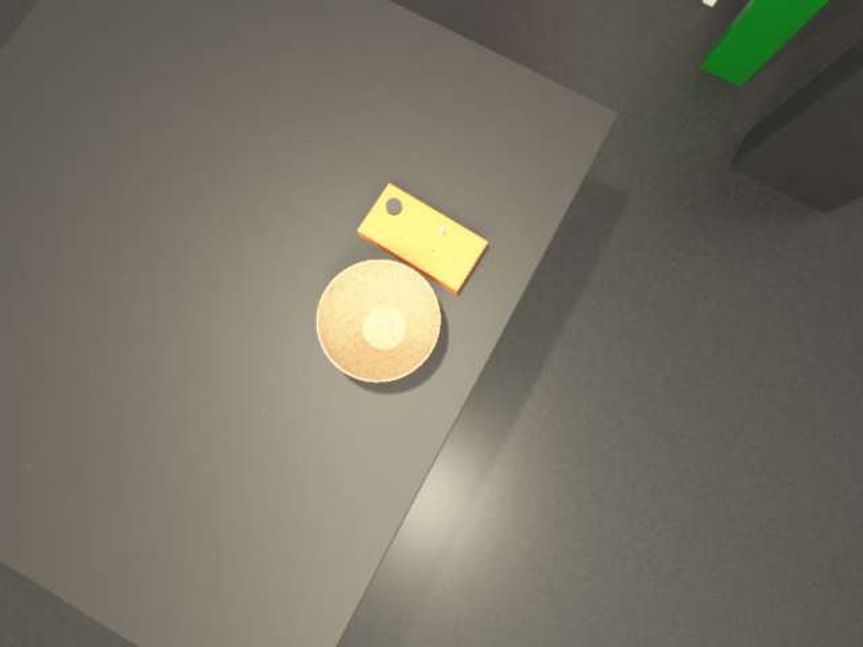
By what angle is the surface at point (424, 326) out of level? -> approximately 59 deg
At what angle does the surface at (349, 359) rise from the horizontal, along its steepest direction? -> approximately 61 deg
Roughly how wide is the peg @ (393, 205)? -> approximately 2.7cm
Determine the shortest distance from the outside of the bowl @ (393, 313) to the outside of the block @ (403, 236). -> approximately 4.4cm
